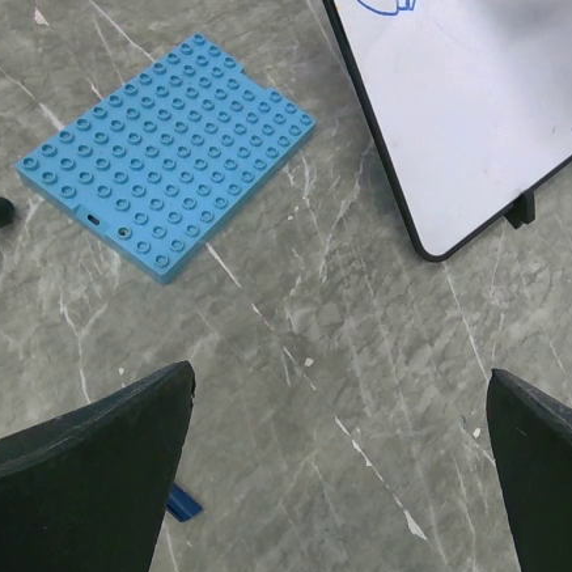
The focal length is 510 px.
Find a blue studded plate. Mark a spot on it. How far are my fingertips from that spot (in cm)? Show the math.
Where the fingertips would meet: pixel (339, 378), depth ≈ 14.9 cm
Blue studded plate: pixel (161, 162), depth ≈ 37.7 cm
Forward = object depth − fingertip depth = 37.7 − 14.9 = 22.8 cm
Right of the fingertips ≈ -14.0 cm
Down from the fingertips ≈ -13.2 cm
Straight-line distance = √(forward² + right² + down²) = √(22.8² + (-14.0)² + (-13.2)²) = 29.8 cm
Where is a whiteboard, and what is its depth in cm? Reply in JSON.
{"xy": [484, 92], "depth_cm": 41.5}
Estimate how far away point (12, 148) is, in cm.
37.0
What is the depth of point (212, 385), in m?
0.355
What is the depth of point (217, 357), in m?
0.362
